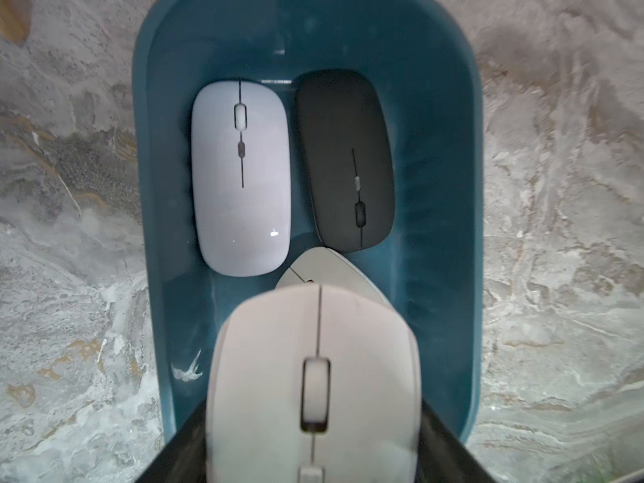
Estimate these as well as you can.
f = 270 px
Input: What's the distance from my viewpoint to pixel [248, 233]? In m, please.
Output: Estimated at 0.154 meters.
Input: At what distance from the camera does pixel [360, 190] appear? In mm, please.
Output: Looks like 167 millimeters.
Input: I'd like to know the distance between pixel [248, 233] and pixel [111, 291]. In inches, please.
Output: approx 3.8 inches
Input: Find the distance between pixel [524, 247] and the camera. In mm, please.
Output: Approximately 238 millimeters.
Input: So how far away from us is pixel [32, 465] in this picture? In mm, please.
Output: Somewhere near 160 millimeters.
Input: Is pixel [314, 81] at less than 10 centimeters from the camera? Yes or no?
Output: no
